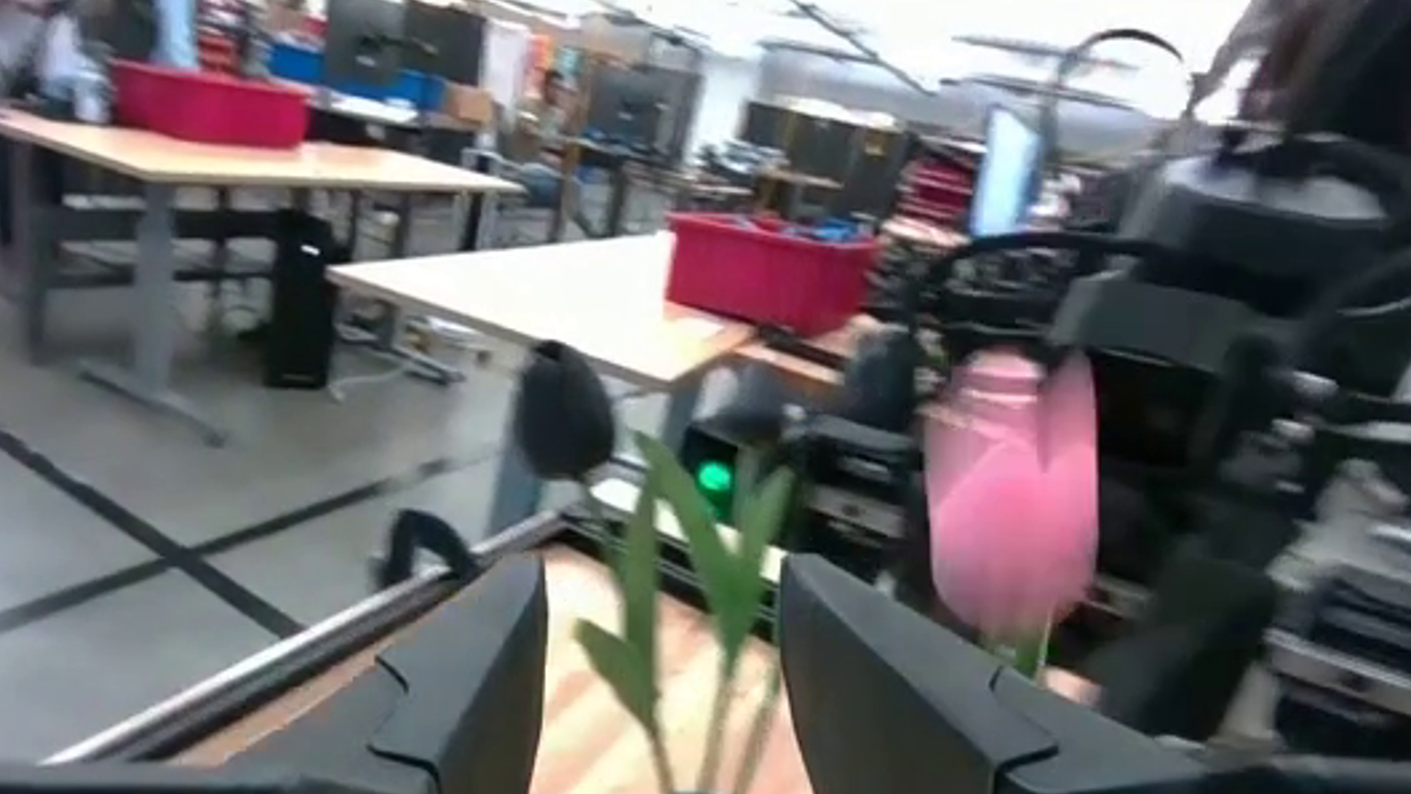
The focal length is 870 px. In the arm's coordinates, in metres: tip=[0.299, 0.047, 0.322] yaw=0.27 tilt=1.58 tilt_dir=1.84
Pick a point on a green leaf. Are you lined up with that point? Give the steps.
Green leaf: at (728, 592)
Spot straight below the gripper: below the picture
Error right in the picture ≈ 0.073 m
Error up in the picture ≈ 0.236 m
Picture right, in the arm's axes = (cos(yaw), sin(yaw)) = (cos(0.27), sin(0.27)) = (0.964, 0.267)
Picture up, in the arm's axes = (-sin(yaw), cos(yaw)) = (-0.267, 0.964)
Move = error right * picture right + error up * picture up = 0.073 * (0.964, 0.267) + 0.236 * (-0.267, 0.964) = (0.007, 0.247) m
Target = tip + move = (0.299, 0.047) + (0.007, 0.247) = (0.306, 0.294) m
Length of the move = sqrt(0.007^2 + 0.247^2) = 0.247 m
Lined up (within 0.02 m)? 0.247 >= 0.02, so no
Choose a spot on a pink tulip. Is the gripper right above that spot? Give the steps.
Pink tulip: at (1030, 495)
Spot straight below the gripper: below the picture
Error right in the picture ≈ 0.123 m
Error up in the picture ≈ 0.135 m
Picture right, in the arm's axes = (cos(yaw), sin(yaw)) = (cos(0.27), sin(0.27)) = (0.964, 0.267)
Picture up, in the arm's axes = (-sin(yaw), cos(yaw)) = (-0.267, 0.964)
Move = error right * picture right + error up * picture up = 0.123 * (0.964, 0.267) + 0.135 * (-0.267, 0.964) = (0.083, 0.163) m
Target = tip + move = (0.299, 0.047) + (0.083, 0.163) = (0.382, 0.210) m
Length of the move = sqrt(0.083^2 + 0.163^2) = 0.183 m
Lined up (within 0.02 m)? 0.183 >= 0.02, so no
